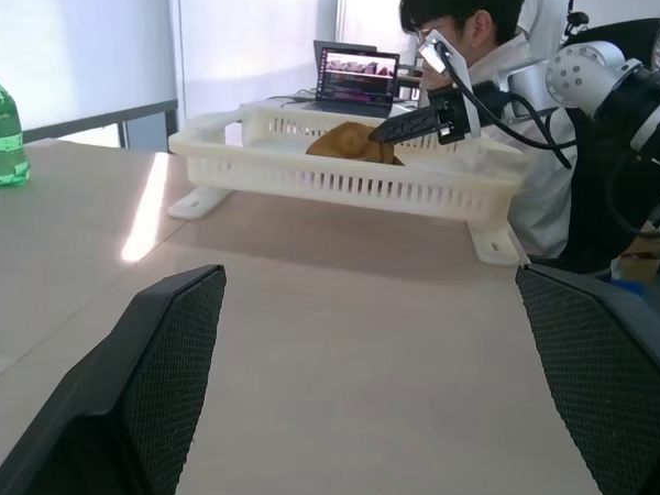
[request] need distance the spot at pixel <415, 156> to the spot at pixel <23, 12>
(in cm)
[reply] 87.1 cm
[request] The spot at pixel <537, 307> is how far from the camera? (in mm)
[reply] 91 mm
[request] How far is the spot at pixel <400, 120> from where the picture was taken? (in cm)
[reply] 47.7 cm
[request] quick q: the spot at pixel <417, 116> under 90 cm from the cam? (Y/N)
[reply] Y
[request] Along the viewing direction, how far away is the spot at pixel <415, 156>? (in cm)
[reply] 60.0 cm
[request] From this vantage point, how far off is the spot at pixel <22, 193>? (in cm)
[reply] 54.6 cm
